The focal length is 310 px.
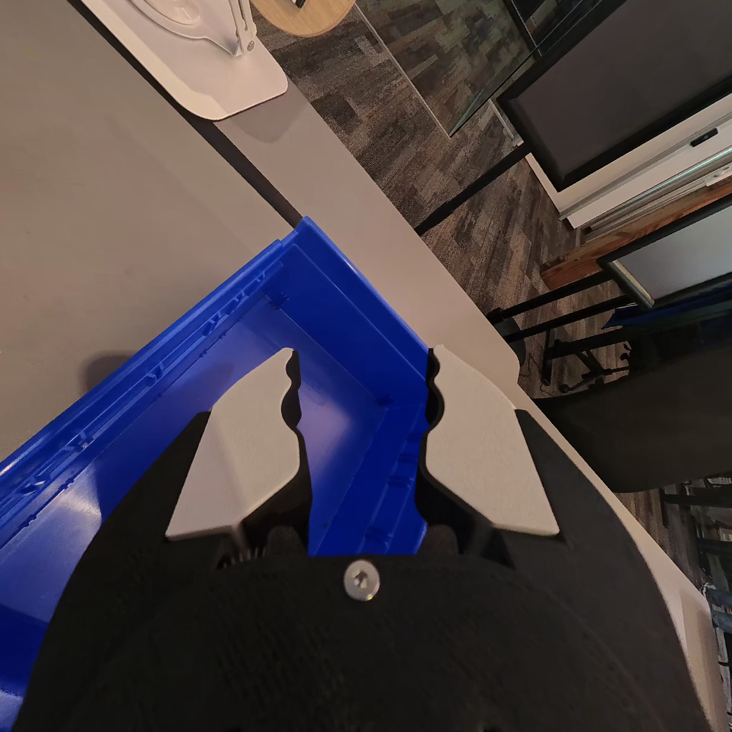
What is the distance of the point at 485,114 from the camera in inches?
112.02

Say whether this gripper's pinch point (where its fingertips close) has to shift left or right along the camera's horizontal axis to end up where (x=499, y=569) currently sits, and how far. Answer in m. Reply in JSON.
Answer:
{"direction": "right", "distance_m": 0.024}

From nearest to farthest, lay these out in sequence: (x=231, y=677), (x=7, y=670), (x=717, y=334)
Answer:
(x=231, y=677) < (x=7, y=670) < (x=717, y=334)

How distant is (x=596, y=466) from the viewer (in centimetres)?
93.5

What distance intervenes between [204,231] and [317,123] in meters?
0.248

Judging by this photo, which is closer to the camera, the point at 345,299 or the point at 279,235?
the point at 345,299

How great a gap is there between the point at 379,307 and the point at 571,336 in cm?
309.1

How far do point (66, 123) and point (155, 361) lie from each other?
0.765ft

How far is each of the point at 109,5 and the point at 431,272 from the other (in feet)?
1.396

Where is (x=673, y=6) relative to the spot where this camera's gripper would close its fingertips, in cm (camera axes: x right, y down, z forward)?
(43.4, -49.9, 28.7)

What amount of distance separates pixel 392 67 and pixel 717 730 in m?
3.249

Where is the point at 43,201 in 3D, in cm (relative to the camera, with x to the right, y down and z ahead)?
(-22.9, -11.7, 21.8)

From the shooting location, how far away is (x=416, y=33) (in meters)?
2.379

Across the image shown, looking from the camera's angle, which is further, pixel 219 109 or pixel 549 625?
pixel 219 109

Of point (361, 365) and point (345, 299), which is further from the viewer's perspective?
point (361, 365)

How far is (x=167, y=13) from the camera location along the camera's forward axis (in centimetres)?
29.9

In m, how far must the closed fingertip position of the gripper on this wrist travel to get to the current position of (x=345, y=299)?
0.129

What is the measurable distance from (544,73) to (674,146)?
354.8 cm

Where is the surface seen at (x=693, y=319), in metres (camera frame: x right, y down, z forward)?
(1.813, -0.258, 1.699)

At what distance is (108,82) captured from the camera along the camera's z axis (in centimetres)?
26.2

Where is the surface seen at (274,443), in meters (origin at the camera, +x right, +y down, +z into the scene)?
(-0.024, 0.021, 0.081)

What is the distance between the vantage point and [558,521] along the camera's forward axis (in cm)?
6.2

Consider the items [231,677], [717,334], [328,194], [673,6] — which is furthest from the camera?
[717,334]

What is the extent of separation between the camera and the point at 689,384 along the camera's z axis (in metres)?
0.726

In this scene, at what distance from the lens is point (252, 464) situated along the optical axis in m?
0.075

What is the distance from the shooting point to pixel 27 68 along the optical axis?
23.0 centimetres

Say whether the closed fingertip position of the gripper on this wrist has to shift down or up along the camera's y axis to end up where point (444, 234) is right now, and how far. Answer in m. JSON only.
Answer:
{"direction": "up", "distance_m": 0.804}
